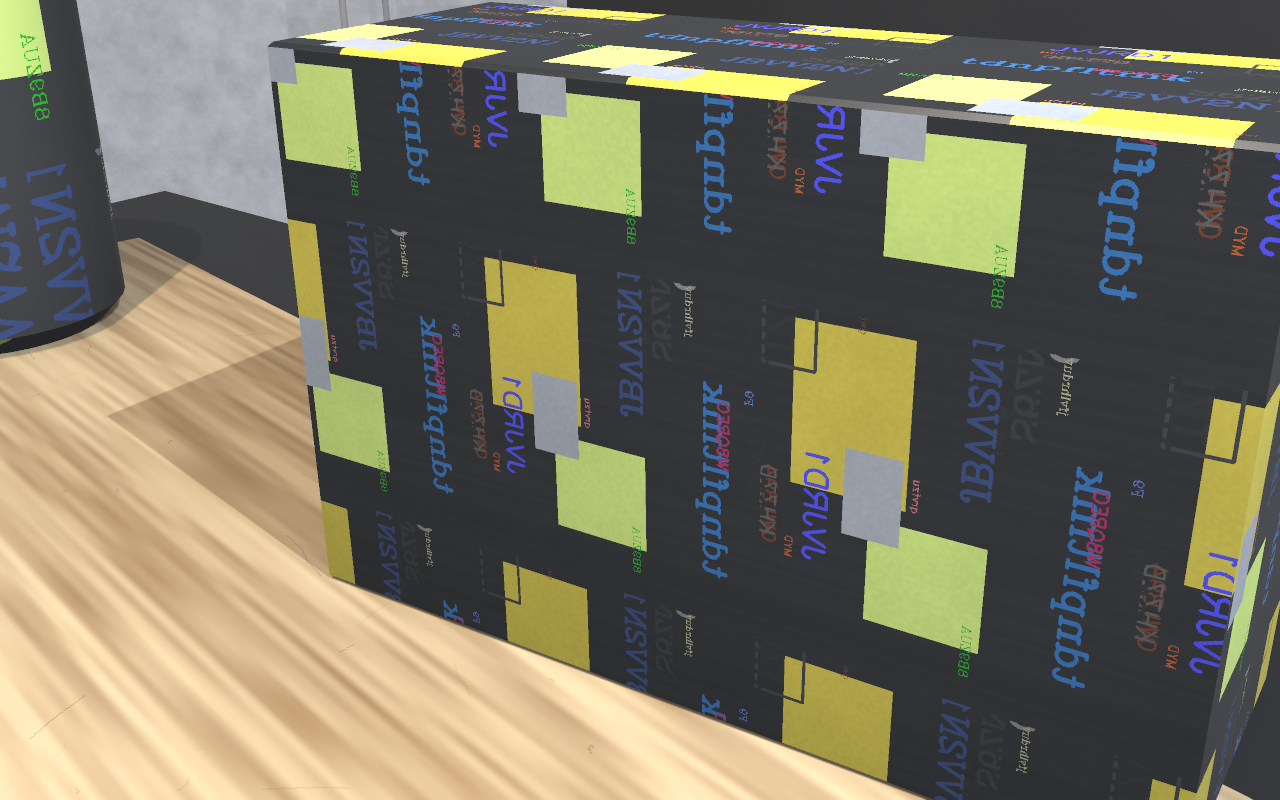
Q1. Distance, the spot at pixel x=1249, y=71 to the spot at pixel x=1206, y=178 in millimetres?
A1. About 47 millimetres.

Q2. From where this photo was taken, how far away is the spot at pixel x=1249, y=71 in millimetres?
A2. About 194 millimetres.

Q3. How much distance separates the camera from the spot at pixel x=1255, y=175 in millimetres?
A3. About 154 millimetres.

Q4. does the spot at pixel x=821, y=765 exceed 350 millimetres in distance from the camera
A4. No.

Q5. How far is the spot at pixel x=1206, y=178 from where the picture was taken in millimetres?
A5. About 157 millimetres.

Q6. Find the distance between the spot at pixel x=130, y=80 and the camera. In millimetres, please.
A6. About 2697 millimetres.

Q7. Tell me which of the spot at pixel x=409, y=654 and the spot at pixel x=313, y=476 is more distant from the lens.
A7. The spot at pixel x=313, y=476.

